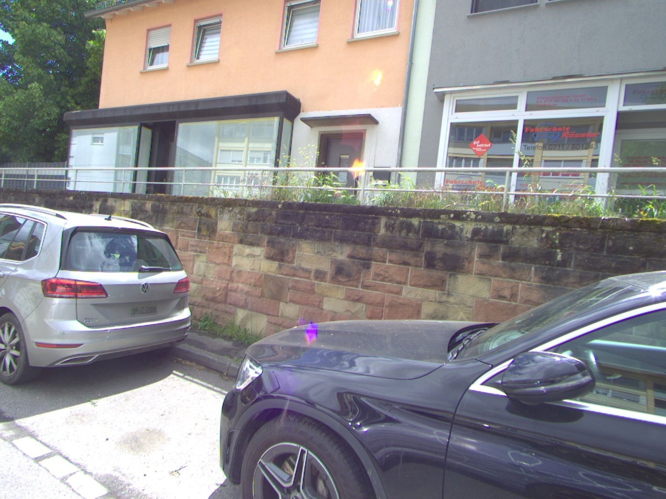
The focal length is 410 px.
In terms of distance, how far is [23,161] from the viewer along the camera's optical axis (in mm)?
15130

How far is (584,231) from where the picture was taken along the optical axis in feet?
12.2

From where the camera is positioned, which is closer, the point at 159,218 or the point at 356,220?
the point at 356,220

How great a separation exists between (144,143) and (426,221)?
414 inches

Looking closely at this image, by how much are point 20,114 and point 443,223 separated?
51.7ft

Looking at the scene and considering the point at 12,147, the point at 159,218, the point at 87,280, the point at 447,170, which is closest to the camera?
the point at 87,280

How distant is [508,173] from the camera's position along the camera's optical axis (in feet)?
13.6

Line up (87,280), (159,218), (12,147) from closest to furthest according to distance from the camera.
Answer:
1. (87,280)
2. (159,218)
3. (12,147)

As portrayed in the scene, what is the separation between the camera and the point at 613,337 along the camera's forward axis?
1.56 meters

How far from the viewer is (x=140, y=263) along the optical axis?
3.92 meters

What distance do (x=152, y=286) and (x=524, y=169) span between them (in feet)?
12.7

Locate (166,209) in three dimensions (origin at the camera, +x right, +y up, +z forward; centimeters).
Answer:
(-262, 61, 639)

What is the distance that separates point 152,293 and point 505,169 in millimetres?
3744

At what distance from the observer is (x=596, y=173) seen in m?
3.83

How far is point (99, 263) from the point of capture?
11.8ft

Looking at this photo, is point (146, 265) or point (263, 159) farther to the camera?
point (263, 159)

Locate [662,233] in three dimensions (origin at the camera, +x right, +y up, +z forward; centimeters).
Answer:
(267, 13, 344)

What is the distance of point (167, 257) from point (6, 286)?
4.68 feet

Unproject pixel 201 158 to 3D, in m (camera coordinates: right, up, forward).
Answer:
(-3.49, 2.31, 10.81)

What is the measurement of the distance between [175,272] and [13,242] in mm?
1515

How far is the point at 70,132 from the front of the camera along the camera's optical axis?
15.1 metres

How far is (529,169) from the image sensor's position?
4321 millimetres

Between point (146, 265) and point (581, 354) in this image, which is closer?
point (581, 354)
